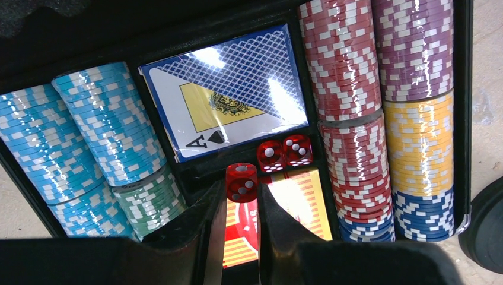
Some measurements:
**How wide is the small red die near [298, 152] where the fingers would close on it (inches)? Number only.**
0.7

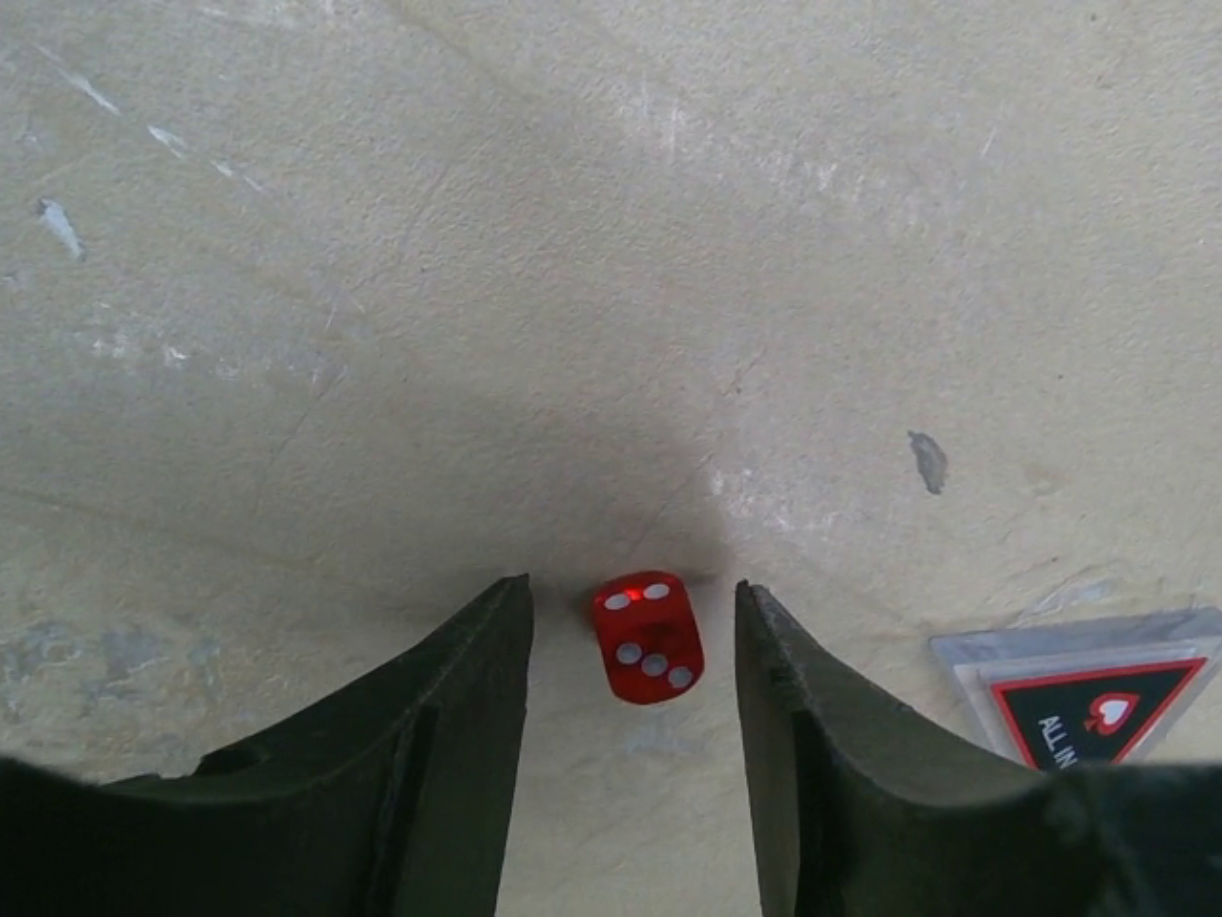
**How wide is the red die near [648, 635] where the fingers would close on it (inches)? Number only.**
0.7

